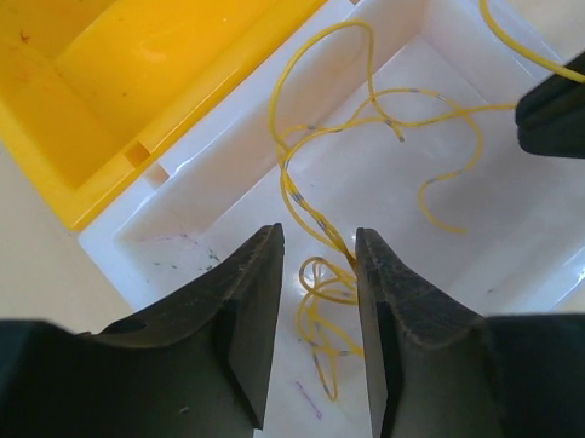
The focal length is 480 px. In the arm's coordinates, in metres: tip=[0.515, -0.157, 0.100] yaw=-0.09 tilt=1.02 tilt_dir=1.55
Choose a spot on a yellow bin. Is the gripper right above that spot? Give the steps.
Yellow bin: at (110, 12)
Going straight down, the gripper lands at: (341, 238)
Error right in the picture ≈ -0.117 m
Error up in the picture ≈ 0.114 m
Picture right, in the arm's axes = (cos(yaw), sin(yaw)) = (cos(-0.09), sin(-0.09)) = (0.996, -0.090)
Picture up, in the arm's axes = (-sin(yaw), cos(yaw)) = (0.090, 0.996)
Move = error right * picture right + error up * picture up = -0.117 * (0.996, -0.090) + 0.114 * (0.090, 0.996) = (-0.106, 0.124) m
Target = tip + move = (0.515, -0.157) + (-0.106, 0.124) = (0.409, -0.033) m
Distance to move = sqrt((-0.106)^2 + 0.124^2) = 0.163 m
Lined up (within 0.02 m)? 0.163 >= 0.02, so no
